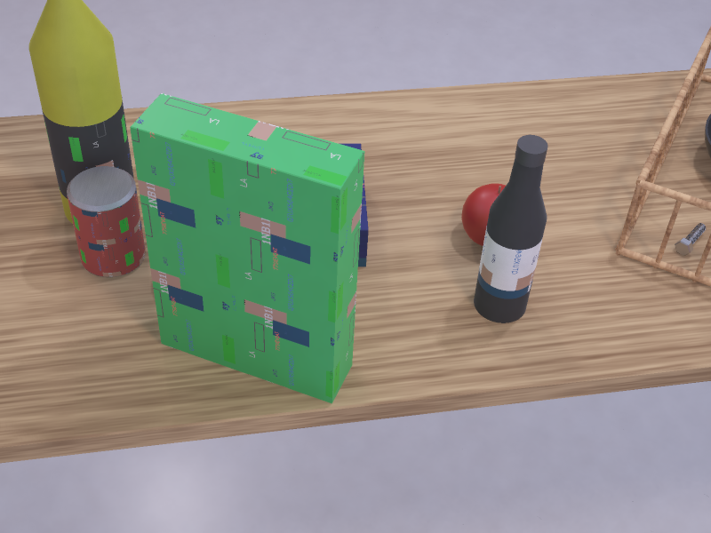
From the viewpoint of this photo, the point at 308,98 is five feet away.
From the viewpoint of this photo, the bottle seen at 513,237 is four feet away.
From the viewpoint of this photo, the can seen at 107,221 is four feet away.
From the viewpoint of this photo, the box seen at 251,242 is three feet away.
